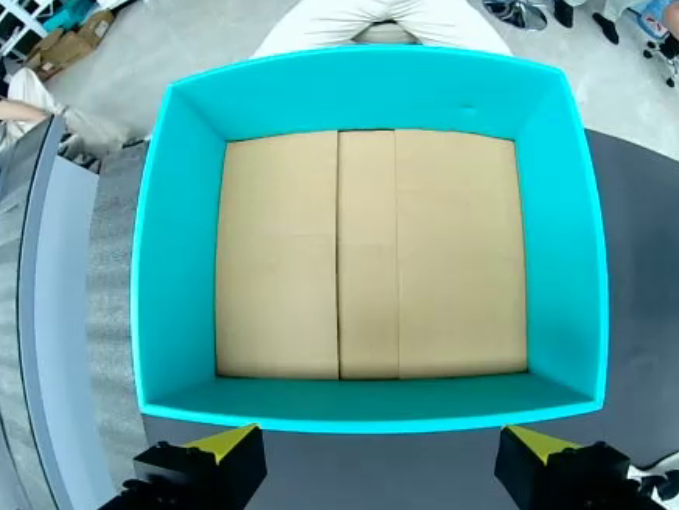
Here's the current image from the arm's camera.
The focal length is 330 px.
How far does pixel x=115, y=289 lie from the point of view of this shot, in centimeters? 39 centimeters
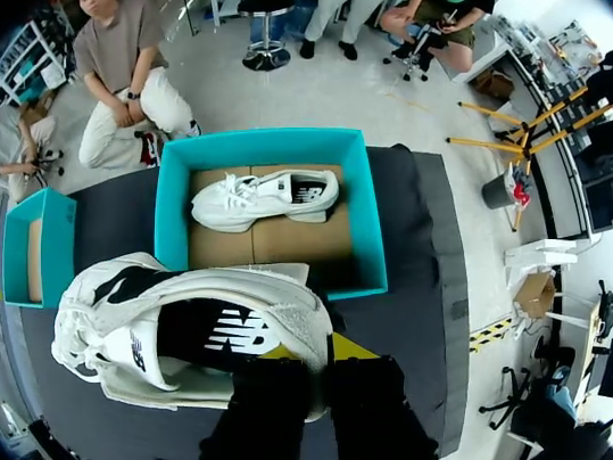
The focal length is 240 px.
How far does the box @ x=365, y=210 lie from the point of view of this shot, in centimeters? 42 centimeters
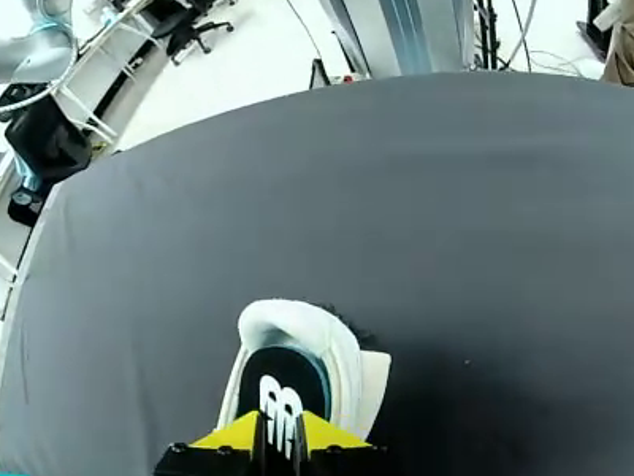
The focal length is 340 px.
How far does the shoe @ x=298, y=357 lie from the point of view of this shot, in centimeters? 17 centimeters
